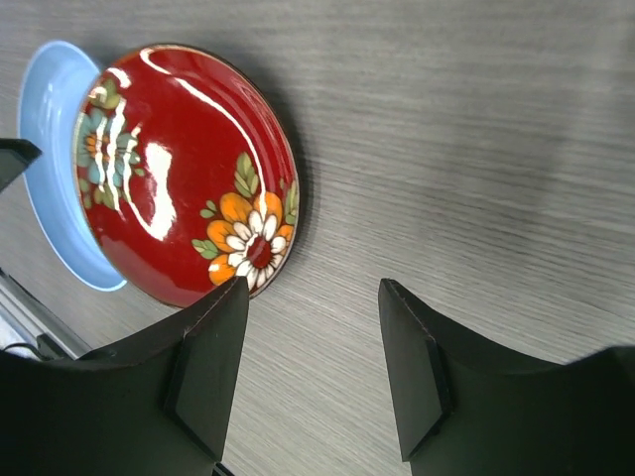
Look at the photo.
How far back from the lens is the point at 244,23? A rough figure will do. 0.21 metres
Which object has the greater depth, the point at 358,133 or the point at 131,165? the point at 131,165
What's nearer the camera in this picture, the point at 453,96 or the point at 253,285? the point at 453,96
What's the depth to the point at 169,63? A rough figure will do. 0.21 metres
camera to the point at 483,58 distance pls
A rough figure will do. 0.15 metres
